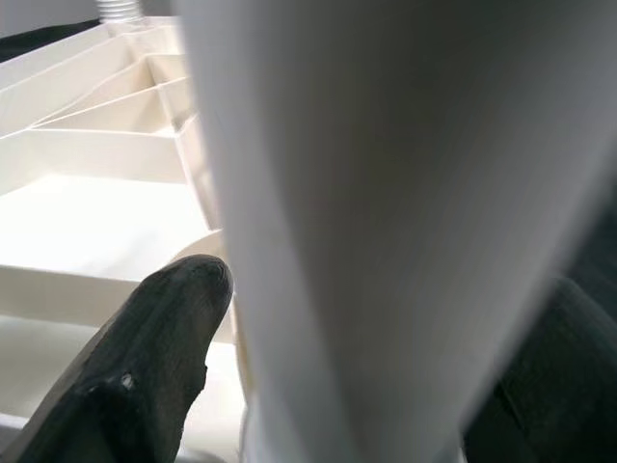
Can you tell how far the spot at 475,23 is from the camera (cm)? 8.8cm
How far is the spot at 590,310 from me, looking through this camera (cm)? 6.7cm
how far away is the spot at 228,293 from the camera in this shot
I need it in cm. 9.5cm
What depth would a depth sensor at the camera report for the spot at 429,26 (cm)? 8.3cm
From the spot at 429,26, how far is the spot at 228,293 (cm)? 7.5cm
